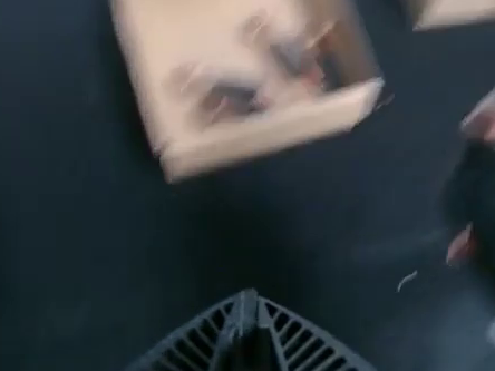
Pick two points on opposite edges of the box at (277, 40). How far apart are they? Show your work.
Real size ≈ 20.5 cm
Opposite edges: (132, 84), (358, 17)
Size in the image = √((358 - 132)² + (84 - 17)²) = 236 px
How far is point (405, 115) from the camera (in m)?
0.412
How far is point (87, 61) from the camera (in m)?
0.414
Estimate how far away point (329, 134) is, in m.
0.395
